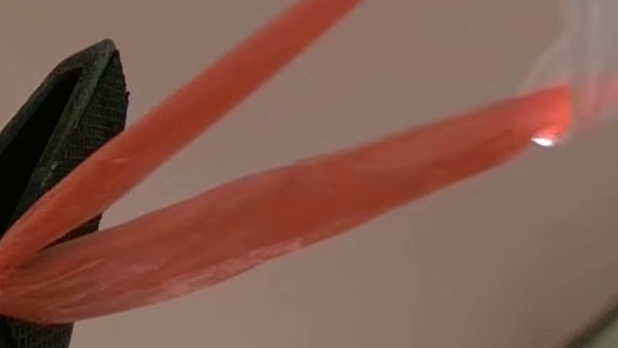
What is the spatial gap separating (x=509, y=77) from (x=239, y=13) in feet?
1.166

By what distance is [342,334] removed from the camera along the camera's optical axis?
3.035 feet

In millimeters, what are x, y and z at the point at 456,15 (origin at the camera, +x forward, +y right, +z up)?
(957, 191, 205)

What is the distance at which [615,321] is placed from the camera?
38.28 inches

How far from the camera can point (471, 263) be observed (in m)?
0.952

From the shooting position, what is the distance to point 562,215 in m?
0.967

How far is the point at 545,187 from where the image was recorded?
965 mm

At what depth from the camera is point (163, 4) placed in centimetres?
91.1

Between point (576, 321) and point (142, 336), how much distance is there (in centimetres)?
53.5

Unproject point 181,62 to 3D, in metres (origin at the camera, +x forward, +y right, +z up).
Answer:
(0.898, -0.151, 0.133)

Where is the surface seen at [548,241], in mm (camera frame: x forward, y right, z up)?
(965, 307, -86)

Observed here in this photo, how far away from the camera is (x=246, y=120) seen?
90.6cm

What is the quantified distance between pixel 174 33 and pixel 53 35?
13.8cm

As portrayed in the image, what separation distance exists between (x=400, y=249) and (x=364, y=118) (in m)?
0.167

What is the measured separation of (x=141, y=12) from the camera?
0.907m

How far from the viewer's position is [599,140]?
0.977 meters
